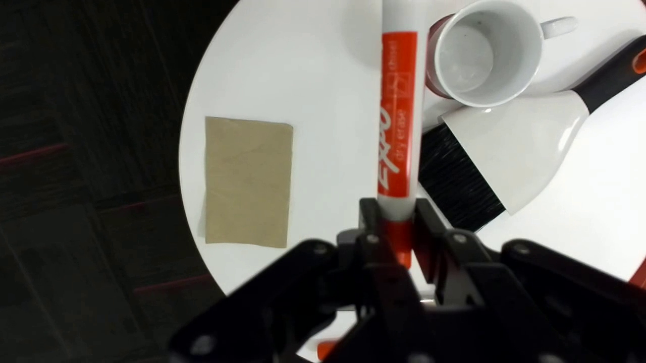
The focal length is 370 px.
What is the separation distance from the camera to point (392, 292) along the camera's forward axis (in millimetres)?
93

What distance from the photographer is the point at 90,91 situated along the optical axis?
114.5cm

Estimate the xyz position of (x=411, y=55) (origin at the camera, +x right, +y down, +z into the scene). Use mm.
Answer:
(31, -47, 135)

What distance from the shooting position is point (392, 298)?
0.296 feet

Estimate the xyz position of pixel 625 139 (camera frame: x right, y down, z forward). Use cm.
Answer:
(36.2, -5.2, 44.9)

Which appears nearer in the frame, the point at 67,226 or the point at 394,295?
the point at 394,295

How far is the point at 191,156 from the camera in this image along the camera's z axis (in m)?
0.451

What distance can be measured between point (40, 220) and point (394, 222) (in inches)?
60.00

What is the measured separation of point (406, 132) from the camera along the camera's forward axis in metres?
0.144

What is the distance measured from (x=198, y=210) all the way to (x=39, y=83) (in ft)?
3.389

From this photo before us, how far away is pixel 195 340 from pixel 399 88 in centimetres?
10.7

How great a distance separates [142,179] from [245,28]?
39.08 inches

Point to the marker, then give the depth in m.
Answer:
(397, 116), 0.143 m

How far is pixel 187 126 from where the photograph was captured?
0.437m

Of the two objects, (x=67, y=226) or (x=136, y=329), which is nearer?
(x=67, y=226)

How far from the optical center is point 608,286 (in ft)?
0.331

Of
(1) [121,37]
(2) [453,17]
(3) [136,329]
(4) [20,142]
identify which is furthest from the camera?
(3) [136,329]

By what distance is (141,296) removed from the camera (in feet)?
4.535
